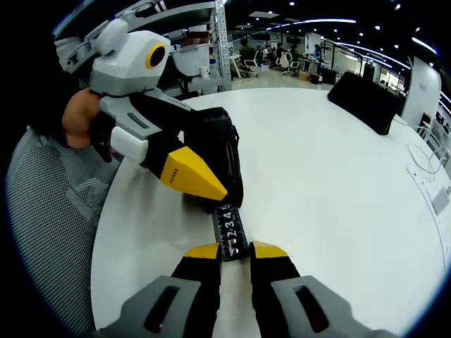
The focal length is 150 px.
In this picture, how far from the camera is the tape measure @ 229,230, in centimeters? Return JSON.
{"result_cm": 12.1}
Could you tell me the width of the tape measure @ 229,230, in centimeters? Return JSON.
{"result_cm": 2.5}
